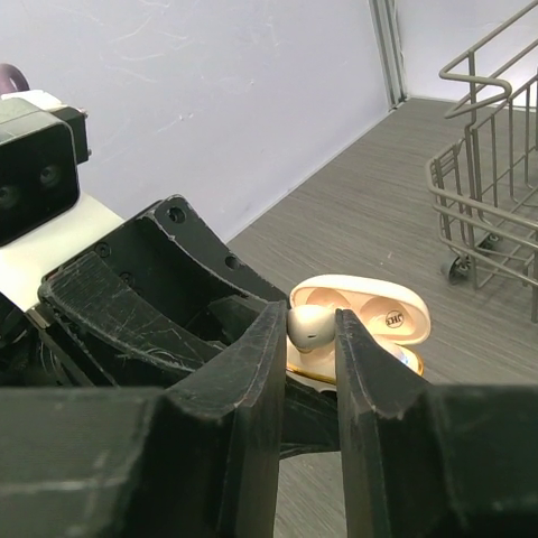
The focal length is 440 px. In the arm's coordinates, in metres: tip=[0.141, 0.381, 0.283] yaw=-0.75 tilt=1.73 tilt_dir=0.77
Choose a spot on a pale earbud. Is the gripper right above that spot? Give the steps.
Pale earbud: pixel (309, 322)
Where the gripper would land: (309, 321)
Gap right in the picture ≈ 0.001 m
Gap up in the picture ≈ -0.004 m
Picture right, in the arm's axes = (cos(yaw), sin(yaw)) = (cos(-0.75), sin(-0.75)) = (0.732, -0.682)
Picture up, in the arm's axes = (-sin(yaw), cos(yaw)) = (0.682, 0.732)
Move = gap right * picture right + gap up * picture up = 0.001 * (0.732, -0.682) + (-0.004) * (0.682, 0.732) = (-0.002, -0.004) m
New position = tip + move = (0.141, 0.381) + (-0.002, -0.004) = (0.139, 0.377) m
Distance to move = sqrt((-0.002)^2 + (-0.004)^2) = 0.004 m
Lined up (within 0.02 m)? 0.004 < 0.02, so yes
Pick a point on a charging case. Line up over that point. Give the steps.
Charging case: pixel (395, 314)
Where the gripper would land: (309, 321)
Gap right in the picture ≈ 0.027 m
Gap up in the picture ≈ 0.008 m
Picture right, in the arm's axes = (cos(yaw), sin(yaw)) = (cos(-0.75), sin(-0.75)) = (0.732, -0.682)
Picture up, in the arm's axes = (-sin(yaw), cos(yaw)) = (0.682, 0.732)
Move = gap right * picture right + gap up * picture up = 0.027 * (0.732, -0.682) + 0.008 * (0.682, 0.732) = (0.025, -0.013) m
New position = tip + move = (0.141, 0.381) + (0.025, -0.013) = (0.166, 0.368) m
Distance to move = sqrt(0.025^2 + (-0.013)^2) = 0.028 m
Lined up already (within 0.02 m)? 0.028 >= 0.02, so no
